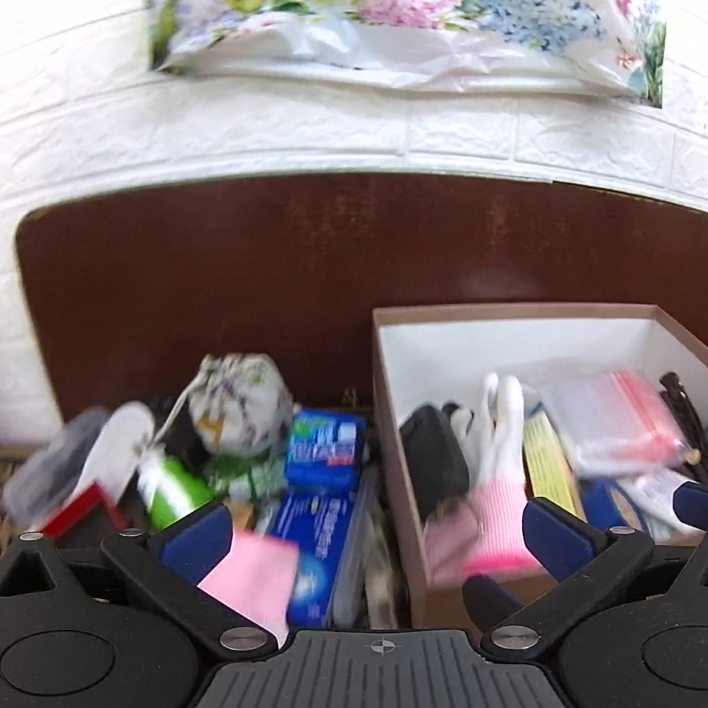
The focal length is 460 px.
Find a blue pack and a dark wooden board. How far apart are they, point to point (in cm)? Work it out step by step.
Blue pack: pixel (324, 441), depth ≈ 34.0 cm
Dark wooden board: pixel (142, 282), depth ≈ 36.4 cm
Gap in the image plane ≈ 21.7 cm
Depth gap = 36.4 − 34.0 = 2.4 cm
Straight-line distance = √(gap in the image plane² + depth gap²) = √(21.7² + 2.4²) = 21.8 cm
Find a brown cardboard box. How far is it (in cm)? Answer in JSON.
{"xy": [434, 355], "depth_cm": 41.6}
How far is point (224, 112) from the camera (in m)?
0.32
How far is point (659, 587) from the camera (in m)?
0.08
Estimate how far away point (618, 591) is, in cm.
7.3
